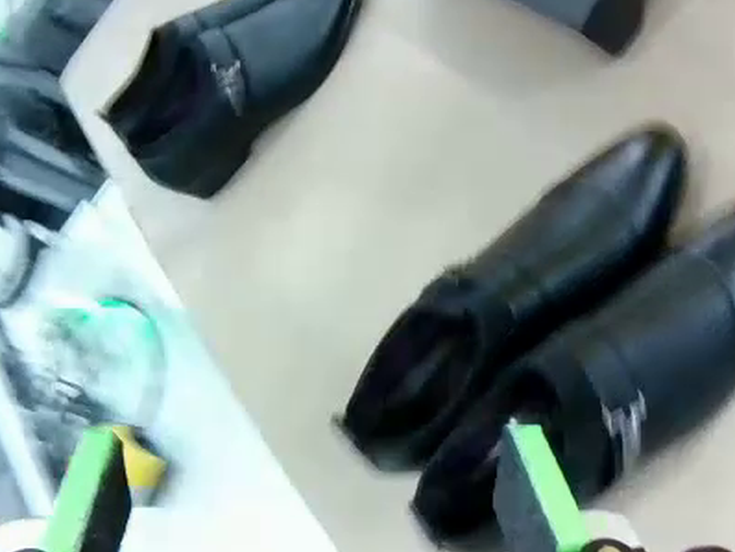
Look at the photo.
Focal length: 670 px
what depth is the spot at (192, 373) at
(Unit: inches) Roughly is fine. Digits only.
31

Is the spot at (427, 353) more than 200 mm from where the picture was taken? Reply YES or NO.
YES

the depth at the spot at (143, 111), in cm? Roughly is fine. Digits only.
60

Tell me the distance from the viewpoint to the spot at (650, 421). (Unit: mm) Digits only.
311

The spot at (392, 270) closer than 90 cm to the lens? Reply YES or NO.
YES

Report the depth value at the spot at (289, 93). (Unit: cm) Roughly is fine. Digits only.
58

